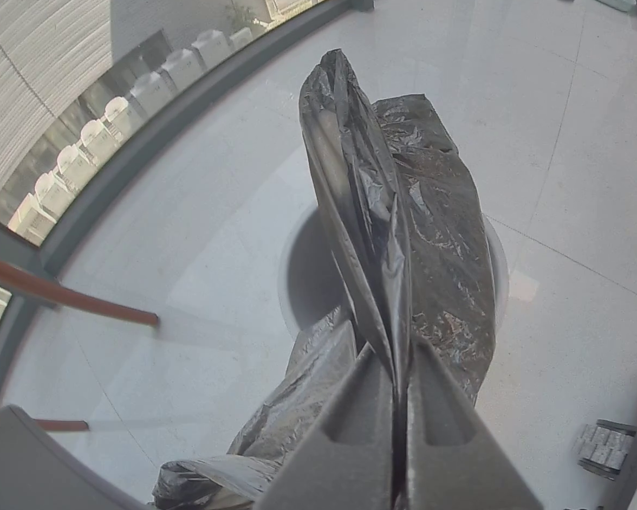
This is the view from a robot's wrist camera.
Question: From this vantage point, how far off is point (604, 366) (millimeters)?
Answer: 339 mm.

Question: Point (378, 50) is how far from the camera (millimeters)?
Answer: 807 mm.

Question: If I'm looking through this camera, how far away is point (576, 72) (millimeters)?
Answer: 568 mm.

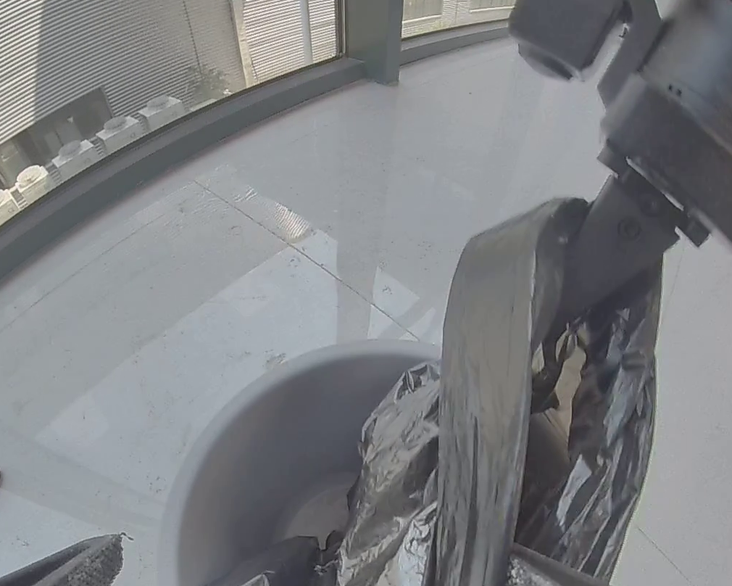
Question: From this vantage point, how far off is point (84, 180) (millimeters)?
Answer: 649 mm.

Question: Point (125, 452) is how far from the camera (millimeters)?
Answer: 383 mm.

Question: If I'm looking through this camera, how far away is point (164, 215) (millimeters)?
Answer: 701 mm.

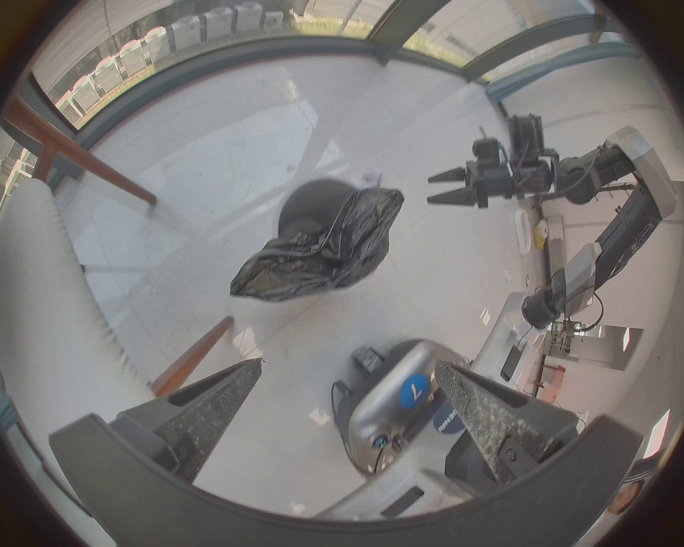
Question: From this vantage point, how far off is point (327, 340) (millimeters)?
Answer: 605 mm.

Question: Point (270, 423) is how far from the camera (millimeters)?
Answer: 506 mm.

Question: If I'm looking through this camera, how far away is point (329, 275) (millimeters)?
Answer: 329 mm.

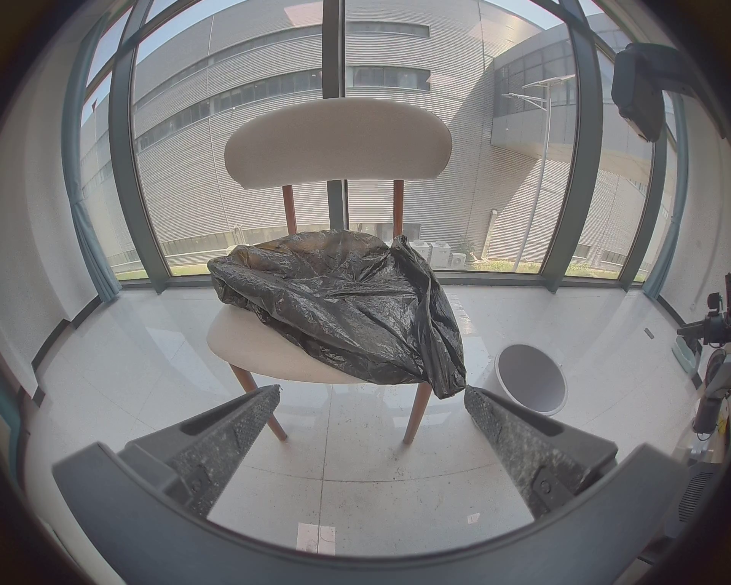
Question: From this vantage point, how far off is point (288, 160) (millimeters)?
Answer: 341 mm.

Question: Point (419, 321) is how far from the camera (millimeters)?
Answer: 245 mm.

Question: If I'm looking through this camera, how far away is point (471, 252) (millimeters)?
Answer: 1101 mm.

